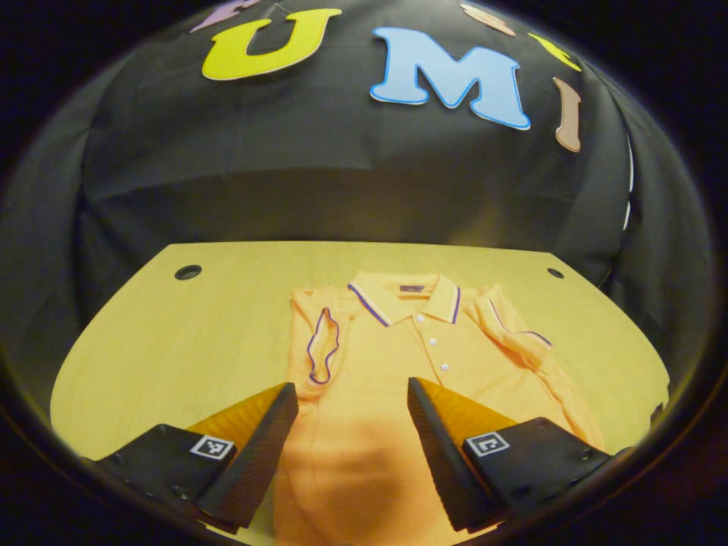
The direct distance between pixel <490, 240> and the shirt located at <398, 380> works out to 21 inches.
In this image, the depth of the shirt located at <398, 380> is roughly 9 inches.
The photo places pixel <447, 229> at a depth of 22 inches.
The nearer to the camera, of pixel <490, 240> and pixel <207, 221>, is pixel <207, 221>.
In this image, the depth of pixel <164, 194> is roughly 17 inches.
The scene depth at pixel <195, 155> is 15 inches.
